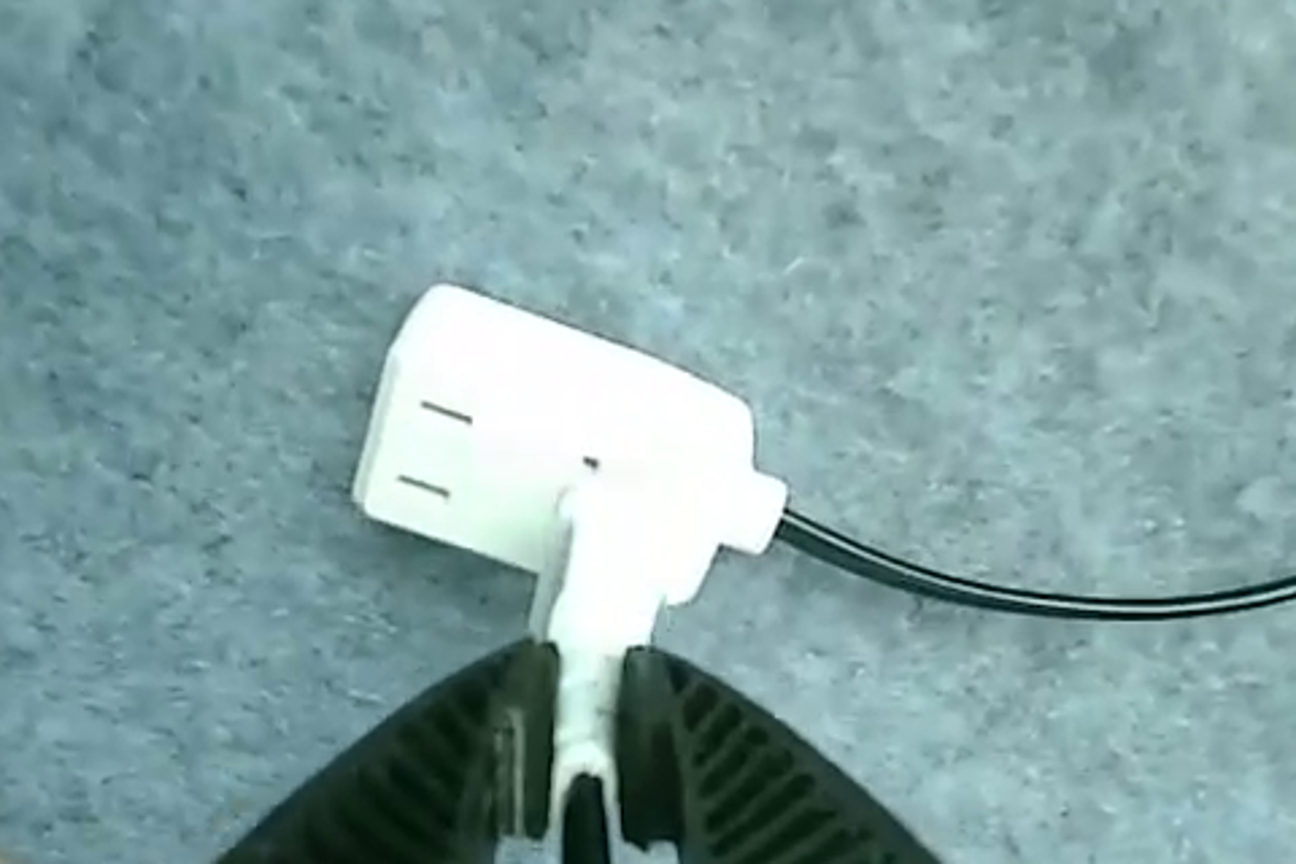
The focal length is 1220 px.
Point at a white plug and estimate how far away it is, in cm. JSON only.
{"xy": [503, 403], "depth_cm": 15.8}
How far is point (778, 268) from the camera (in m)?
0.165
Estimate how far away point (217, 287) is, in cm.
16.8
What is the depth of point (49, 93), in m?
0.156
